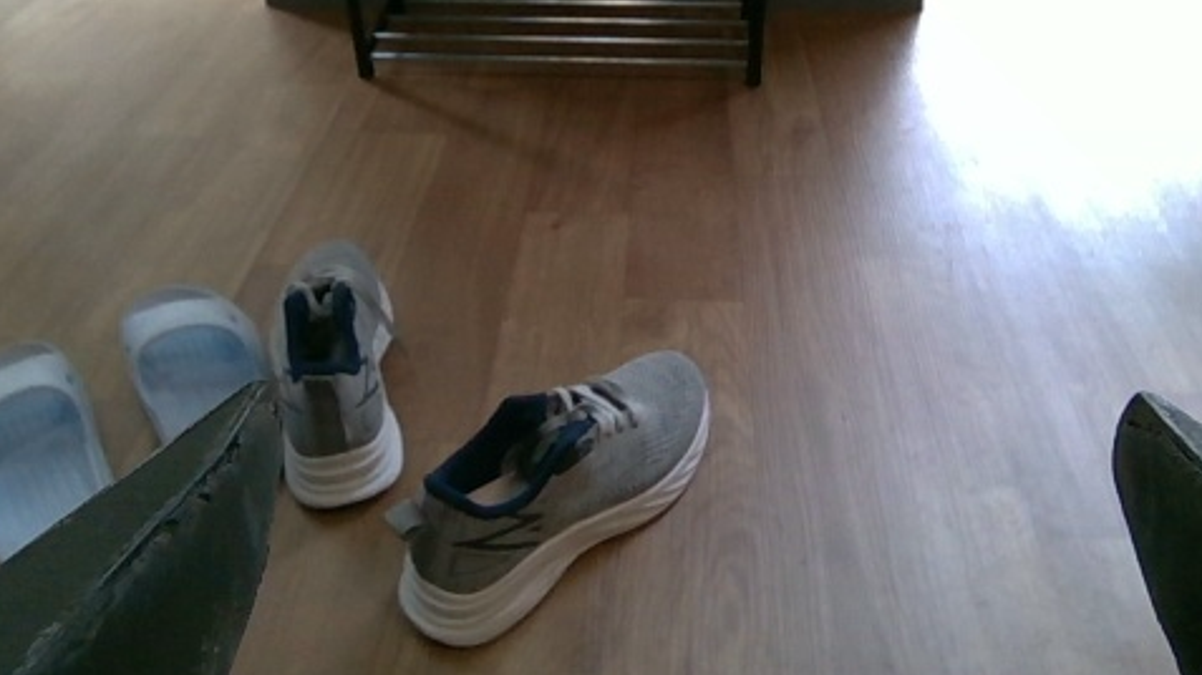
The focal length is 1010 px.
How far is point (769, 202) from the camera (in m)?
1.016
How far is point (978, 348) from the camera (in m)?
0.839
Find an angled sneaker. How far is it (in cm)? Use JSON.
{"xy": [575, 464], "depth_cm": 64.0}
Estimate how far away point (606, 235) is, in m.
0.972
